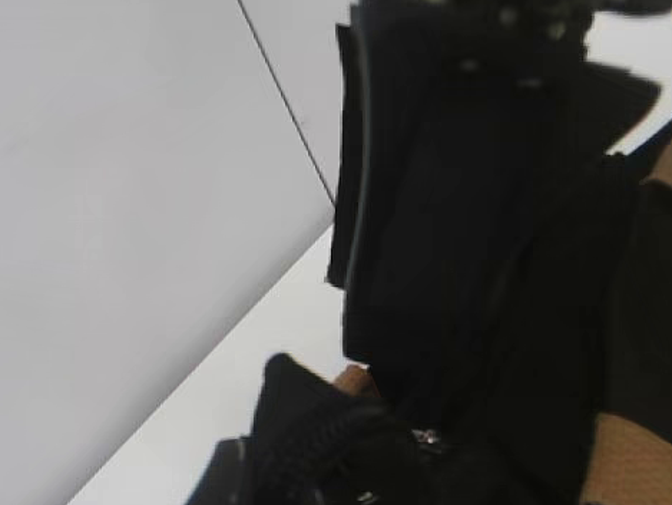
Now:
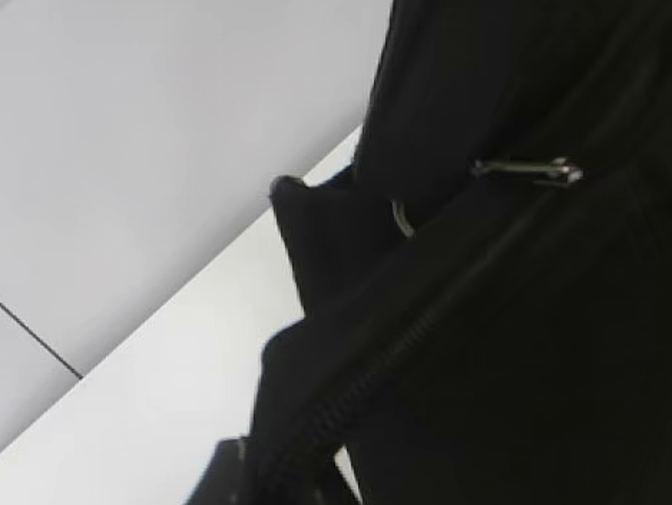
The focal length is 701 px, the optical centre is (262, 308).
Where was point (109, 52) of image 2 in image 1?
[24, 217]
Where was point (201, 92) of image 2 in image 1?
[116, 245]
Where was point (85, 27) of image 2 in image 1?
[0, 197]
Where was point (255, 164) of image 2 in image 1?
[173, 306]
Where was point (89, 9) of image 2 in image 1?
[3, 180]
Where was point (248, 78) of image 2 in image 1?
[161, 229]
